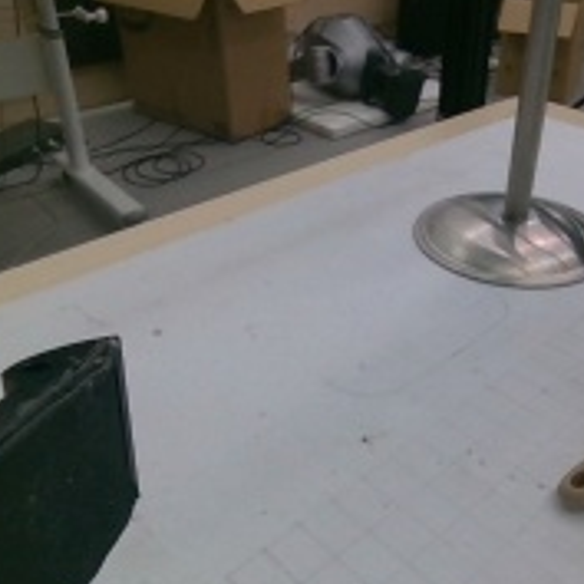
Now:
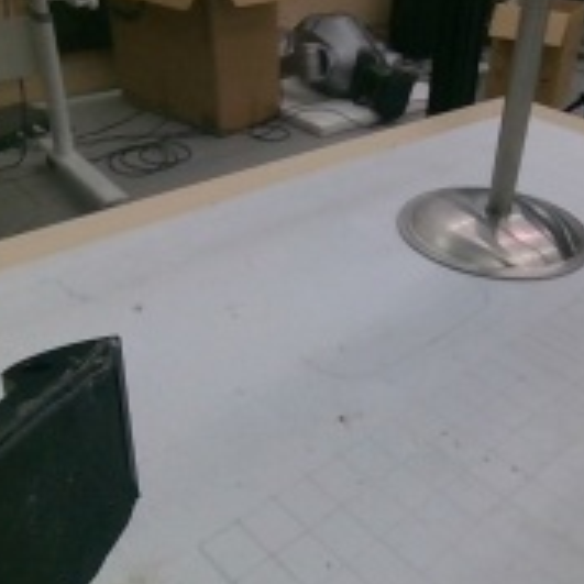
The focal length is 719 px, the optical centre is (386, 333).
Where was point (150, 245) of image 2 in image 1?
[167, 267]
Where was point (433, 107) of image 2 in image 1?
[445, 107]
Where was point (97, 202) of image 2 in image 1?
[113, 216]
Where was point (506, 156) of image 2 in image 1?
[521, 160]
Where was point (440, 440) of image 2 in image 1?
[465, 458]
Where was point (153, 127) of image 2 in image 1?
[166, 136]
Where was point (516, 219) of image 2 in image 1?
[533, 225]
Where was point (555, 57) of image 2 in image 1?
[566, 49]
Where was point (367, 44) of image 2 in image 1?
[376, 44]
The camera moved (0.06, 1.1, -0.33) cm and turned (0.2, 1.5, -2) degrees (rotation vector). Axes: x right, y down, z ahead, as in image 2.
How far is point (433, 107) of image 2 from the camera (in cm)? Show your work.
In image 1: (445, 107)
Lens distortion: small
Without the rotation = (445, 107) rotated by (-0.2, -1.5, 2) degrees = (434, 112)
Disparity in y = 112 − 107 = 5 px, too small to triangulate
Depth by eye ≈ 192.2 cm
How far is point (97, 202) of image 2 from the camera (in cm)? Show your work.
In image 1: (113, 216)
Lens distortion: small
Without the rotation = (113, 216) rotated by (-0.2, -1.5, 2) degrees = (96, 208)
Disparity in y = 208 − 202 = 6 px, too small to triangulate
Depth by eye ≈ 181.2 cm
